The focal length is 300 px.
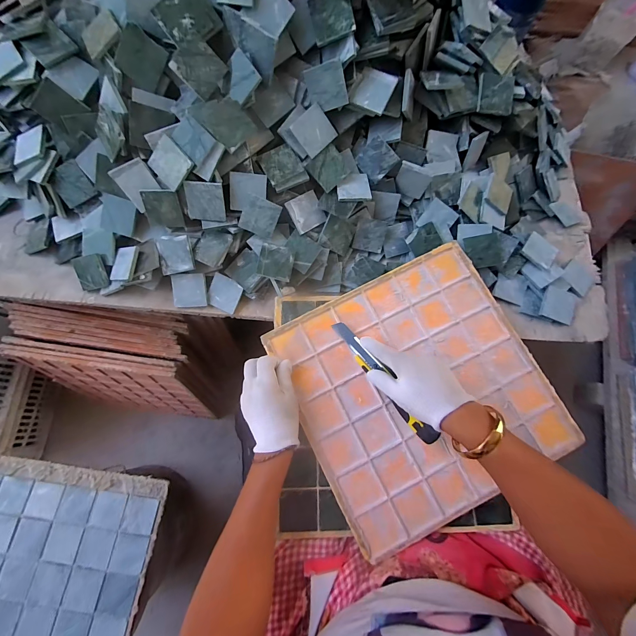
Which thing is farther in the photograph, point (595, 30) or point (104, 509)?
point (595, 30)

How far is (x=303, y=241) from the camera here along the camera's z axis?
1.443ft

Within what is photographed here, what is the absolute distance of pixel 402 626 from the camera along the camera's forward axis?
0.237 metres

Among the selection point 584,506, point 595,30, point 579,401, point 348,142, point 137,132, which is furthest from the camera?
point 579,401

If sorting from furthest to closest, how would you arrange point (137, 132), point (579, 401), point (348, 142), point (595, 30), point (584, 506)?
1. point (579, 401)
2. point (595, 30)
3. point (348, 142)
4. point (137, 132)
5. point (584, 506)

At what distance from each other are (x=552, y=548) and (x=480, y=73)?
584mm

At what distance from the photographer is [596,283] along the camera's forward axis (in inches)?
19.76

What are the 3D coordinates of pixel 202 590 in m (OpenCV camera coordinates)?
(-0.115, 0.271, 0.296)

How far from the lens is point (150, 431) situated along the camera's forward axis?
854 millimetres

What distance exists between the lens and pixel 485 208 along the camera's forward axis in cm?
45.1

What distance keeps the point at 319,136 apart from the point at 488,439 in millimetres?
427

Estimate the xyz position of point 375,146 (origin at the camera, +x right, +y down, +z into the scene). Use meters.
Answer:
(0.083, -0.246, 0.429)

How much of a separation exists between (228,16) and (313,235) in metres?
0.272

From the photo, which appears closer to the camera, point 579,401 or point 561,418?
point 561,418

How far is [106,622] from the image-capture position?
1.411ft

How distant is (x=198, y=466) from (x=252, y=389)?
0.660 meters

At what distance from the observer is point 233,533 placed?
1.067 feet

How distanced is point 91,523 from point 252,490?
339 mm

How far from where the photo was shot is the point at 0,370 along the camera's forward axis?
70.1 cm

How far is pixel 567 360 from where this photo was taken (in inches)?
36.27

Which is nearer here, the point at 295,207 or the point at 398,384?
the point at 398,384

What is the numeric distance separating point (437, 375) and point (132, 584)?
540 millimetres

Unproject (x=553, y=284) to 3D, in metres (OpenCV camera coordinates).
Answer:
(0.363, -0.052, 0.460)
